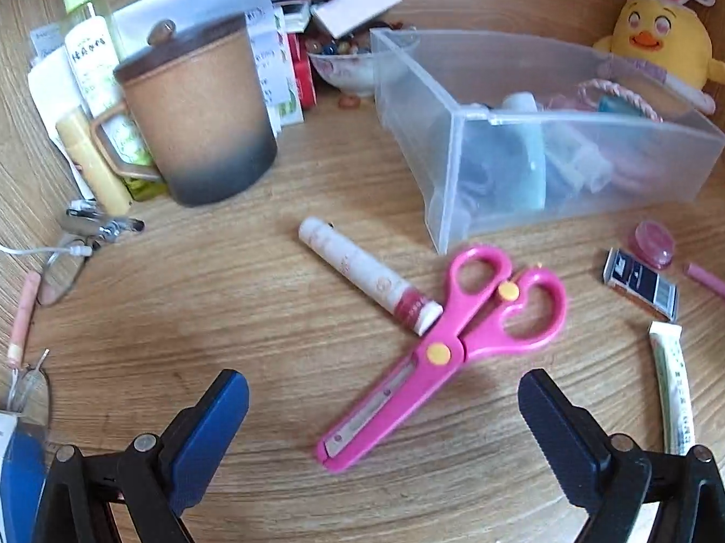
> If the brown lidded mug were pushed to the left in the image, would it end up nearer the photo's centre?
no
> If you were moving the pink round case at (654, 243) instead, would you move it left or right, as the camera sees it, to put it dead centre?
left
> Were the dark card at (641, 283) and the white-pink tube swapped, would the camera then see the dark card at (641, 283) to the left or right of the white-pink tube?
left
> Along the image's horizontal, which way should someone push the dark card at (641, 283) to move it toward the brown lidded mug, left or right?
left
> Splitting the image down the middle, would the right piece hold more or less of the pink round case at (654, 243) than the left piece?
more
